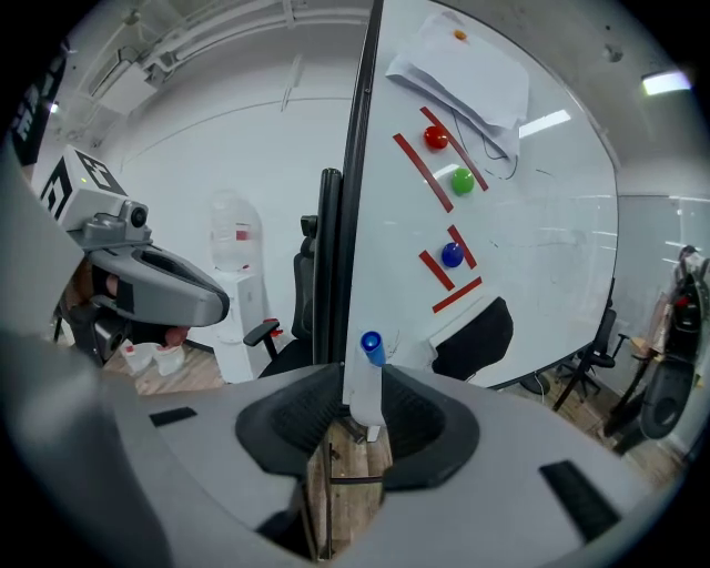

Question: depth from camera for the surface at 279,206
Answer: Roughly 1019 mm.

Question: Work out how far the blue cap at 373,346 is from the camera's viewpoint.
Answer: Roughly 116 mm.

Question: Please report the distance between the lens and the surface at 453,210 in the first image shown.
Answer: Roughly 173 mm.

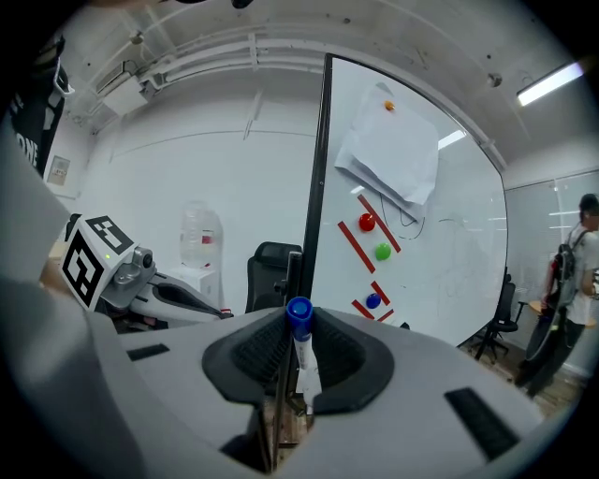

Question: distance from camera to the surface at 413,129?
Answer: Roughly 234 mm.

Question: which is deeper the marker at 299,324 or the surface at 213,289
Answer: The surface at 213,289.

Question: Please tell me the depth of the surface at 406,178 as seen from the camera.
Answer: Roughly 221 mm.

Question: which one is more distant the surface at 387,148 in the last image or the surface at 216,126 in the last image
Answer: The surface at 216,126 in the last image.

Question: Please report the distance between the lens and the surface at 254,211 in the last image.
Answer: Roughly 1141 mm.

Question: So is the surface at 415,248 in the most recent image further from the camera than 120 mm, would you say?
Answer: Yep.

